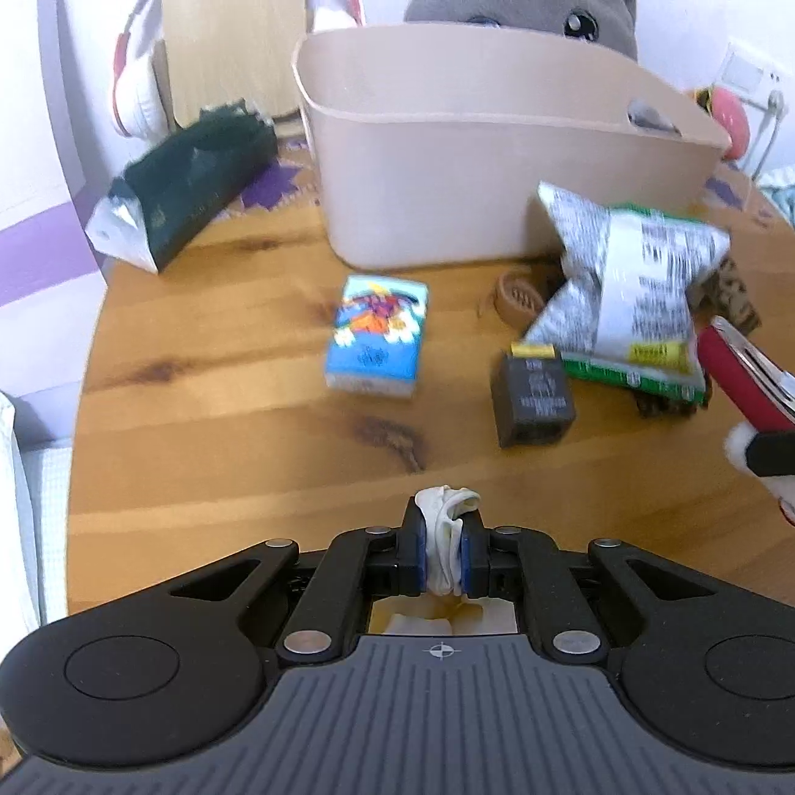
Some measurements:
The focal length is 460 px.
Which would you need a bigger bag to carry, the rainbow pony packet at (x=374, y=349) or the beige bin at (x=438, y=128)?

the beige bin

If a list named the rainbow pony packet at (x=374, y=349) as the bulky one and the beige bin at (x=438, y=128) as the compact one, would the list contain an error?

yes

